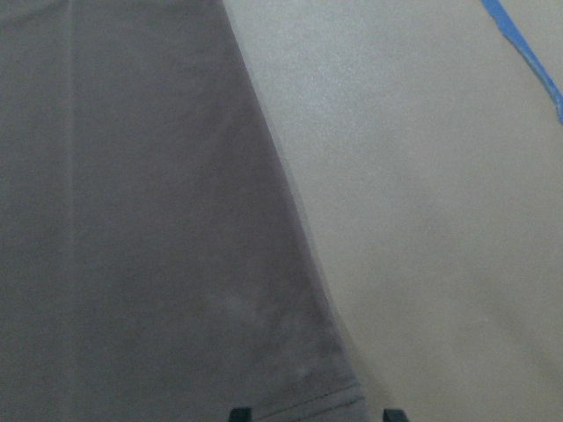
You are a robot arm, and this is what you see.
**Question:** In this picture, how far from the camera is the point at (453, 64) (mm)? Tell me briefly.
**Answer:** In camera coordinates, the point at (453, 64) has a depth of 245 mm.

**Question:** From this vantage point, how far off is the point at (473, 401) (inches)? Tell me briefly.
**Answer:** Seen from the camera, the point at (473, 401) lies at a depth of 7.2 in.

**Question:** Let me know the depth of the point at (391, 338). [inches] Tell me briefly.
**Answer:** Along the camera's viewing axis, the point at (391, 338) is 7.8 in out.

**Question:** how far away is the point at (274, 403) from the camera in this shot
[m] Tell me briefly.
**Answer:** The point at (274, 403) sits 0.193 m from the camera.

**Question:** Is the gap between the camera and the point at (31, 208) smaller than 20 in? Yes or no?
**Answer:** Yes.

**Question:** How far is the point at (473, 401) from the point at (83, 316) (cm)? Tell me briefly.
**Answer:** The point at (473, 401) and the point at (83, 316) are 19.9 cm apart.

